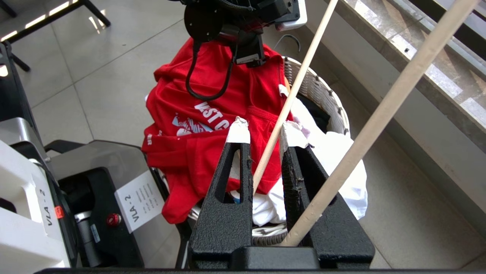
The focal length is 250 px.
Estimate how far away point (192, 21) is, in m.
0.303
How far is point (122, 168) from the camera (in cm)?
57.8
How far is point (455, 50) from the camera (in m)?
0.509
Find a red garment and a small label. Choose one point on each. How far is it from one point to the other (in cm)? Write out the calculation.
Red garment: pixel (186, 134), depth ≈ 42.2 cm
Small label: pixel (93, 225), depth ≈ 55.4 cm
Difference across the image ≈ 31.8 cm
Depth difference = 55.4 - 42.2 = 13.2 cm
Total distance = √(difference across the image² + depth difference²) = √(31.8² + 13.2²) = 34.4 cm
